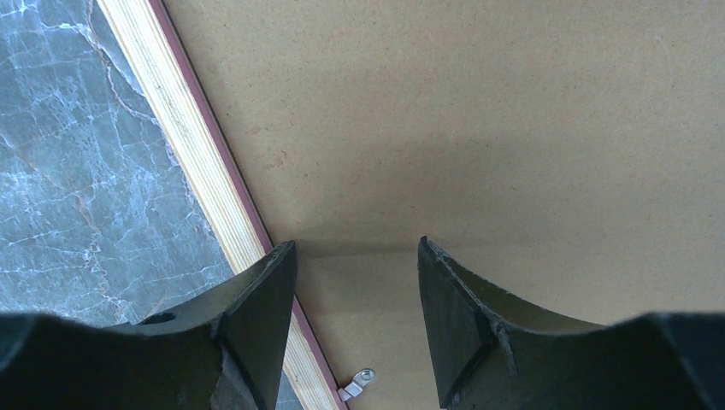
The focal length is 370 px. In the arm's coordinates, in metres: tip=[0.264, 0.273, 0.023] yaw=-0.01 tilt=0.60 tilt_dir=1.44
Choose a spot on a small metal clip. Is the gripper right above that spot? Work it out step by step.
Small metal clip: at (363, 377)
Going straight down, the gripper lands at: (355, 241)
Gap right in the image ≈ 0.004 m
Gap up in the image ≈ -0.072 m
Image right, in the arm's axes = (cos(yaw), sin(yaw)) = (cos(-0.01), sin(-0.01)) = (1.000, -0.010)
Image up, in the arm's axes = (-sin(yaw), cos(yaw)) = (0.010, 1.000)
Move = gap right · image right + gap up · image up = 0.004 · (1.000, -0.010) + (-0.072) · (0.010, 1.000) = (0.003, -0.072) m
Goal = tip + move = (0.264, 0.273) + (0.003, -0.072) = (0.267, 0.201) m
Distance to move = √(0.003² + (-0.072)²) = 0.072 m
Lined up (within 0.02 m)? 0.072 ≥ 0.02, so no
